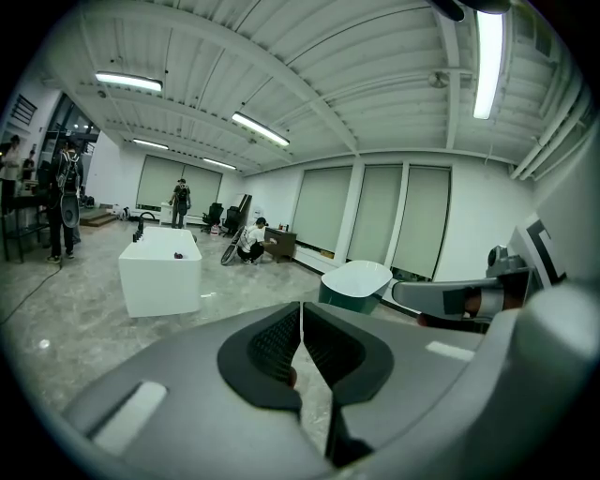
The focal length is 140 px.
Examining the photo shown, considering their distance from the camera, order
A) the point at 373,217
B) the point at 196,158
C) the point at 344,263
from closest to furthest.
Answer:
1. the point at 373,217
2. the point at 344,263
3. the point at 196,158

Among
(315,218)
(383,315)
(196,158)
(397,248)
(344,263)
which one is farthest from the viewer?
(196,158)

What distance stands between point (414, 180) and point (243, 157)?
5.017m

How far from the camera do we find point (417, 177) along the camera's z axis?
1978 mm

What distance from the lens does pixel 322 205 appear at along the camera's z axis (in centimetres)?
335.6

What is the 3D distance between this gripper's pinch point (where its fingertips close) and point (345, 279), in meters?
1.963

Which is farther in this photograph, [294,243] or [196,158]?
[196,158]

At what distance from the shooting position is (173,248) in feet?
5.678

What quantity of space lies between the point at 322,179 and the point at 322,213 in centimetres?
88.6

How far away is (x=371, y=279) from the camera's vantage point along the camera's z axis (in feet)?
6.353

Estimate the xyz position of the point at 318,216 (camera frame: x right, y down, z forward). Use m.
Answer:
(0.392, -0.497, 3.432)

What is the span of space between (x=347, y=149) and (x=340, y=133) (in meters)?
0.694

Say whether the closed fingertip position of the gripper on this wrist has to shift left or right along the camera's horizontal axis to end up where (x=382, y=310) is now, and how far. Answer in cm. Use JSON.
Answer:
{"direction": "right", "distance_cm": 123.6}

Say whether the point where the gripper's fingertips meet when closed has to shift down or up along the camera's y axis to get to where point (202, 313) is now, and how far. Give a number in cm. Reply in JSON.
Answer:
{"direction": "down", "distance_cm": 71.8}

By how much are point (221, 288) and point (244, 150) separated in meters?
3.973

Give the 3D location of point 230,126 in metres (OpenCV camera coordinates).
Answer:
(-1.503, -2.300, 2.311)

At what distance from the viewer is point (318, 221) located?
3422 mm

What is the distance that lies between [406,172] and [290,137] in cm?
246.5

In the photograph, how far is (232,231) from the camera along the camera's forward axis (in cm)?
520.3

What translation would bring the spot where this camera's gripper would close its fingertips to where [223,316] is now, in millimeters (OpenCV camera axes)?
(-800, 755, 1092)

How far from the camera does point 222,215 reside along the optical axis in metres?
5.430

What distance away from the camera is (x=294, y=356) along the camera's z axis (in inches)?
37.57

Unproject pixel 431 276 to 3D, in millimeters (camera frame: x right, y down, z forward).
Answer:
(2106, 651, 1780)

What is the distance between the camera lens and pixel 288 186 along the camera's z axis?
160.57 inches

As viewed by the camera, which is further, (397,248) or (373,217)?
(373,217)

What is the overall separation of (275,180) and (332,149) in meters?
2.324

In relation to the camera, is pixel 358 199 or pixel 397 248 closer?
pixel 397 248
